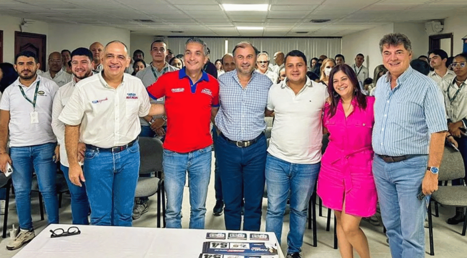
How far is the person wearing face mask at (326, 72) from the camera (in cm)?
455.1
